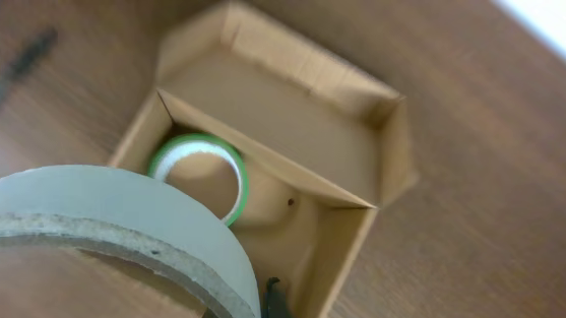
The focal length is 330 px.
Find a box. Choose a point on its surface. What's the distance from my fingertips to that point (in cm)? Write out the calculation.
Where the fingertips would meet: at (249, 302), depth: about 9.5 cm
Box: at (256, 87), depth: about 31.3 cm
Forward = object depth - fingertip depth = 31.3 - 9.5 = 21.8 cm
Right of the fingertips: about 0.6 cm
Down from the fingertips: about -12.4 cm
Distance = sqrt(forward^2 + right^2 + down^2) = sqrt(21.8^2 + 0.6^2 + (-12.4)^2) = 25.1 cm
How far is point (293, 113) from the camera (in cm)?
30.5
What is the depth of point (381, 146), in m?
0.317
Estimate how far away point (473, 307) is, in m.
0.358
